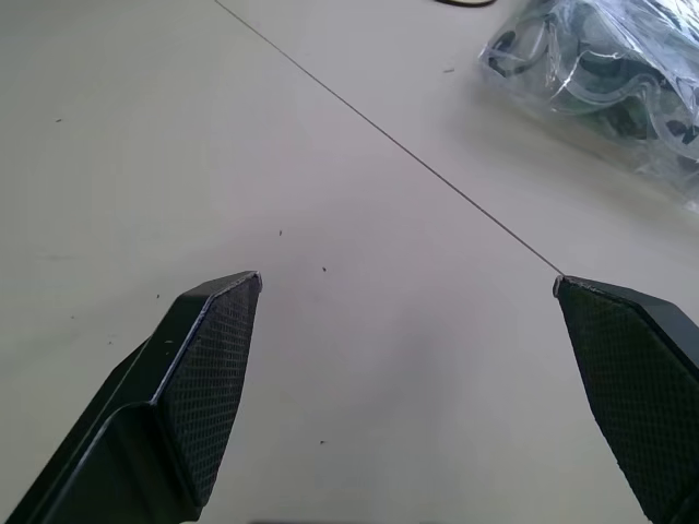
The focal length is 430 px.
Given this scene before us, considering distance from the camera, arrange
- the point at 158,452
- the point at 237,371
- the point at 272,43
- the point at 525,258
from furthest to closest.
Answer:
1. the point at 272,43
2. the point at 525,258
3. the point at 237,371
4. the point at 158,452

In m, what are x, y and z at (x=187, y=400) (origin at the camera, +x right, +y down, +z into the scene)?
(-0.024, 0.021, 0.064)

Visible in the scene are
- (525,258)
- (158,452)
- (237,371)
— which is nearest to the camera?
(158,452)

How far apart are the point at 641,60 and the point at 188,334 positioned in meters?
0.332

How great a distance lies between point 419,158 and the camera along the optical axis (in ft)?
0.883

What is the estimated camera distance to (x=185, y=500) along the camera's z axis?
66 millimetres

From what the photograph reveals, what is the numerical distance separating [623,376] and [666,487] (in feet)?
0.059

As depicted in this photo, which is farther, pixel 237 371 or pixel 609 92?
pixel 609 92

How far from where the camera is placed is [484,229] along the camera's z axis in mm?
245

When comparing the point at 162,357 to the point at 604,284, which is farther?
the point at 604,284

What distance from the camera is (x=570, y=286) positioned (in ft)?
0.314

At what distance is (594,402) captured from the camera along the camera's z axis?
3.35 inches

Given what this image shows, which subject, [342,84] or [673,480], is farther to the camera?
[342,84]

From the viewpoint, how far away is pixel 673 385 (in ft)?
0.209

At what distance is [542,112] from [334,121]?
14.8 cm

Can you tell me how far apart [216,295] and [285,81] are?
9.51 inches

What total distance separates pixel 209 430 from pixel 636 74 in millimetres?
330

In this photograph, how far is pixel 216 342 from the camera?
0.075m

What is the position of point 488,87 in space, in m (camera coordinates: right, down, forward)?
(0.108, -0.129, 0.320)

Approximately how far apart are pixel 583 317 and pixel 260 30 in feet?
1.013

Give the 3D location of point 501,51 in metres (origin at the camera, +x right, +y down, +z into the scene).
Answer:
(0.109, -0.145, 0.295)

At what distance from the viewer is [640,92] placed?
0.914 feet

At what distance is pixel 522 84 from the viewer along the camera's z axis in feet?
0.961
